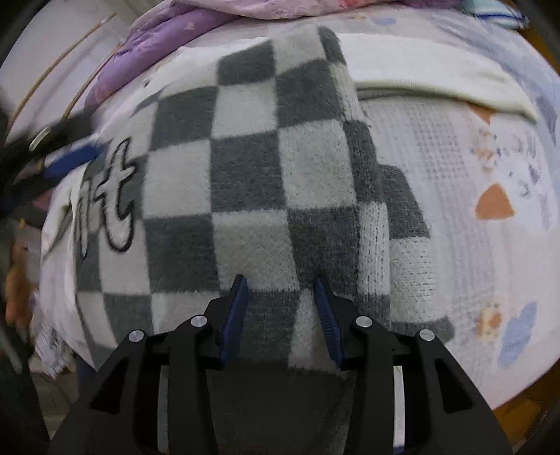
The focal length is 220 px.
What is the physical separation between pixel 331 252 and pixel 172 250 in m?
0.098

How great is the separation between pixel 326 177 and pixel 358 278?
2.31 inches

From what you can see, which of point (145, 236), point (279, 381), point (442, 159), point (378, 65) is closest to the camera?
point (279, 381)

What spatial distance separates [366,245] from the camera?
109 mm

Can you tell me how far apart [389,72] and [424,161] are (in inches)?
4.89

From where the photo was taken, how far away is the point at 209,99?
14.4cm

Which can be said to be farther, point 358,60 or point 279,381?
point 358,60

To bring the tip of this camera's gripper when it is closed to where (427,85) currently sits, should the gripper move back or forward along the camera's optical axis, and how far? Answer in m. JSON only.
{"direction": "forward", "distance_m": 0.034}

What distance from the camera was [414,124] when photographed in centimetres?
17.1

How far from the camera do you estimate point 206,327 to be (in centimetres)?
7.1

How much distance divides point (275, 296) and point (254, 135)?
10.1cm

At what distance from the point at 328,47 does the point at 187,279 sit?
202 mm

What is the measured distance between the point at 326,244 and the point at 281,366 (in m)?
0.078

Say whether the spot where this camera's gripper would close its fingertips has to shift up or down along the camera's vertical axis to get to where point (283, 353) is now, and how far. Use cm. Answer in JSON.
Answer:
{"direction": "down", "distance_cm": 3.7}

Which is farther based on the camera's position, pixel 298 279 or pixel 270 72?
pixel 270 72

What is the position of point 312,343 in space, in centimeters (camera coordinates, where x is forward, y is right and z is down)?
(10.9, 1.8, 6.6)

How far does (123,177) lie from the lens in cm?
14.2

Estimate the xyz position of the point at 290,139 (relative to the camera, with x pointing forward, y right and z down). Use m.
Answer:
(0.126, 0.006, -0.054)

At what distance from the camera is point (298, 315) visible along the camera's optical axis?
0.112m

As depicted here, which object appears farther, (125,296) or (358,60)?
(358,60)

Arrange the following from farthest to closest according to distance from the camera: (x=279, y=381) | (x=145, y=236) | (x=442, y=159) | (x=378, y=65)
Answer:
(x=378, y=65)
(x=442, y=159)
(x=145, y=236)
(x=279, y=381)

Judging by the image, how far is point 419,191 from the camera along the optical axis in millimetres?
156

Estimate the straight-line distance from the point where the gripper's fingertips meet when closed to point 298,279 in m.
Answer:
0.018

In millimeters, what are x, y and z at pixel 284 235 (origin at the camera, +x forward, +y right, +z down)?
(118, 2, 4)

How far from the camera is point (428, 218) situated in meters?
0.148

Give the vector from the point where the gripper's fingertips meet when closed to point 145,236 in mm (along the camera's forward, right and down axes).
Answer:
(1, -97, -30)

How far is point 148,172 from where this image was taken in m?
0.138
